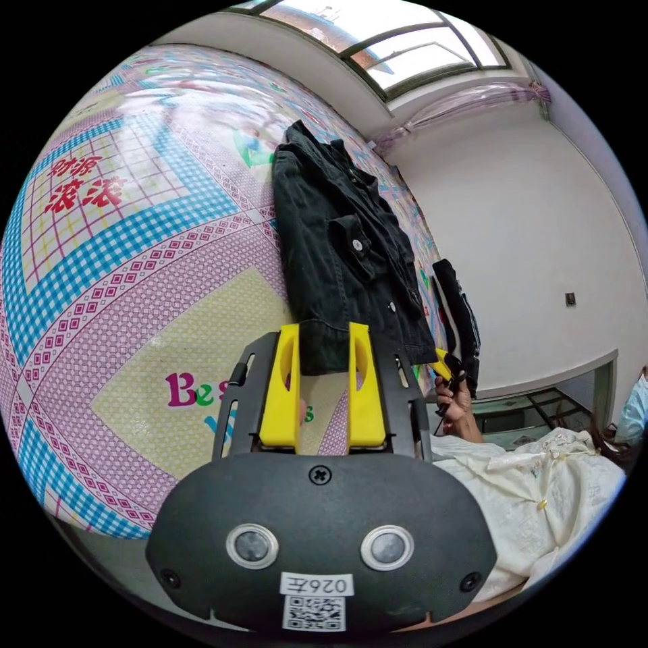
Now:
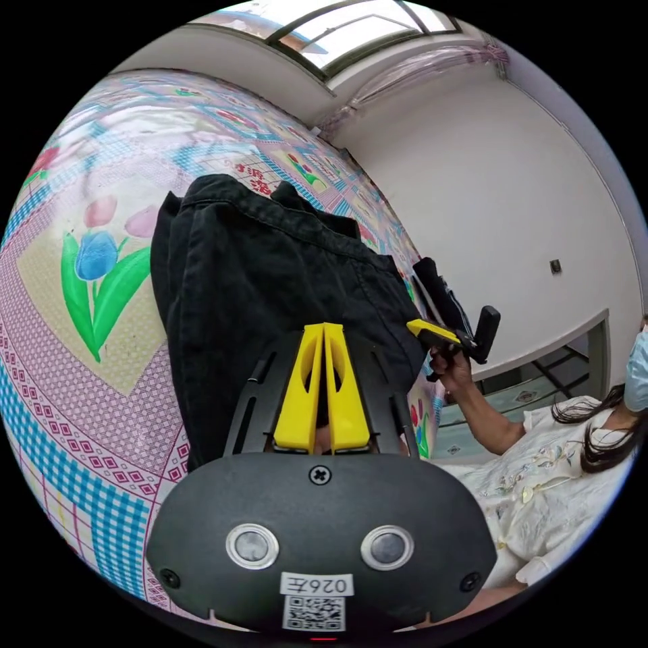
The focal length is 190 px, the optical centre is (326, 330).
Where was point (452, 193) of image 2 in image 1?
[482, 219]
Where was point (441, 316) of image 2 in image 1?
[453, 316]
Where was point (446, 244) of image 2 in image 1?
[470, 264]
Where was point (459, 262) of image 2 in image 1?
[479, 281]
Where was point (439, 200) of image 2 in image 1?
[470, 224]
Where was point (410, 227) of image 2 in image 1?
[441, 244]
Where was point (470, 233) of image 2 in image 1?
[493, 256]
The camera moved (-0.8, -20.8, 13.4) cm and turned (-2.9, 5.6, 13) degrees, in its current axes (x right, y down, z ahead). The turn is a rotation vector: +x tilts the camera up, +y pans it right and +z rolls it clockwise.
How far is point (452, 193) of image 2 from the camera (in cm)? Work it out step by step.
Same point in image 1: (482, 219)
Lens distortion: too large to triangulate
Depth ≈ 105.7 cm
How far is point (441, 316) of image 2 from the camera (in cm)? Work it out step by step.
Same point in image 1: (453, 316)
Lens distortion: too large to triangulate
Depth ≈ 84.8 cm
